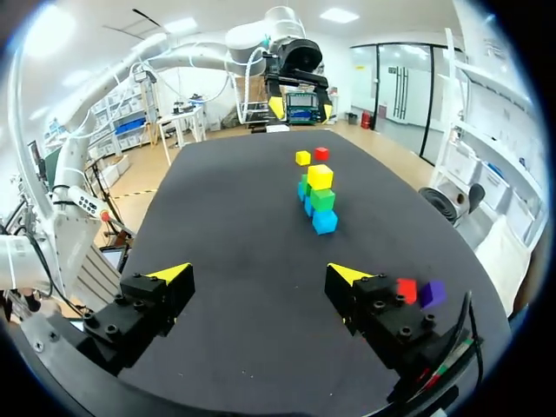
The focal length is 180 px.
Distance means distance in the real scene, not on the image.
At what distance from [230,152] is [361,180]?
415 mm

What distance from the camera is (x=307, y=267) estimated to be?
0.240 meters

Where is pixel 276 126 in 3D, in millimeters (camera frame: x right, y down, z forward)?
(161, -1161, 2651)

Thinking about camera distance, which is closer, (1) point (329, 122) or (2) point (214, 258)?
(2) point (214, 258)

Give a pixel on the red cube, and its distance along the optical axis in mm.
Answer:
(406, 290), 156 mm

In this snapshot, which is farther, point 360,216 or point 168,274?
point 360,216

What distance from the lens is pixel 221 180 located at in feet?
1.459

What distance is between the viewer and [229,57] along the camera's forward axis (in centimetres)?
40.2

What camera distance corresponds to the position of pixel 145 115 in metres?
3.238

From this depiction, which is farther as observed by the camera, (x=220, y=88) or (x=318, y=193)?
(x=220, y=88)

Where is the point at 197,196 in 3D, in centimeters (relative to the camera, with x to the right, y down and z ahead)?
(-15.3, -1.2, 39.2)

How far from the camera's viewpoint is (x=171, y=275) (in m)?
0.080

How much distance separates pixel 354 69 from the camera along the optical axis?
3.633 meters

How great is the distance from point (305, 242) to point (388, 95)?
4.669 m

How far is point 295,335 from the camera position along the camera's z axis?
163 mm

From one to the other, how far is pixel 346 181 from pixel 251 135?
0.462m

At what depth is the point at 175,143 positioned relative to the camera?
3.214 metres
